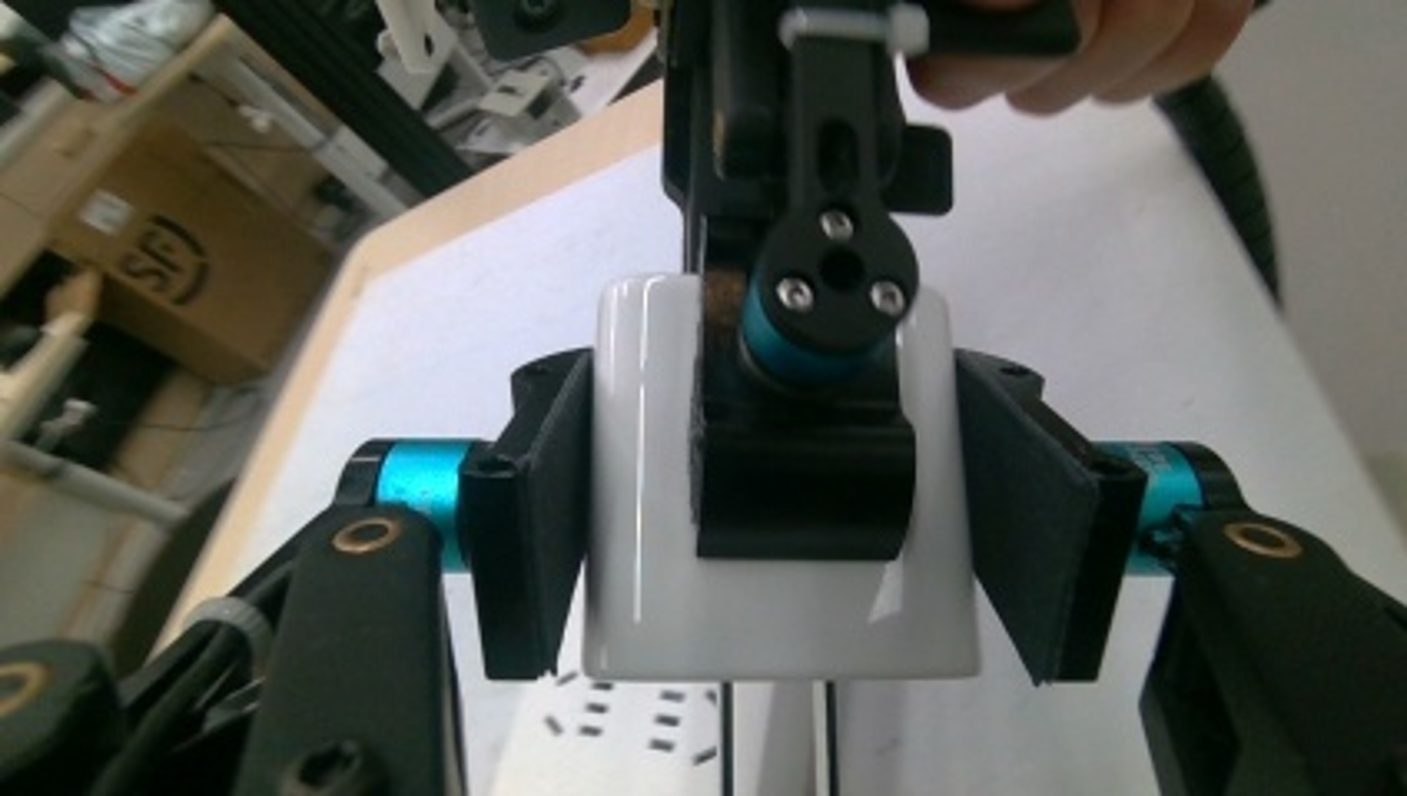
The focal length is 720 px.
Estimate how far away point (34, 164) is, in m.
2.175
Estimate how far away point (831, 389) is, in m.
0.080
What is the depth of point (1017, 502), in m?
0.081
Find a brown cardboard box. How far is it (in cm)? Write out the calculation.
Position in the image: (214, 266)
Opposite edges: (131, 333), (247, 193)
Size in the image = sqrt((247 - 131)^2 + (333 - 193)^2) = 182 px
Real size ≈ 57.0 cm
Distance from the camera = focal length * real size / size in the image = 720 * 57.0 / 182 = 225.5 cm
